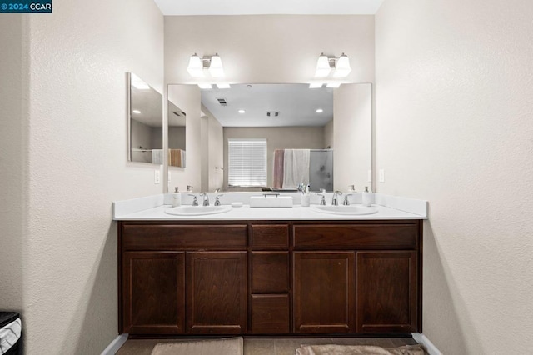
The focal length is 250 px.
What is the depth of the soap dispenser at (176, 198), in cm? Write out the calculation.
Opposite edges: (176, 186), (175, 206)
Physical size ≈ 18.0 cm
Apparent size = sqrt((176 - 175)^2 + (206 - 186)^2) = 20 px
Depth = focal length * physical size / apparent size = 250 * 18.0 / 20 = 225.0 cm
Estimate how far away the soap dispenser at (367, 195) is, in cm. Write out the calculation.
Opposite edges: (367, 186), (367, 206)
Physical size ≈ 18.2 cm
Apparent size = 206 - 186 = 20 px
Depth = focal length * physical size / apparent size = 250 * 18.2 / 20 = 227.5 cm
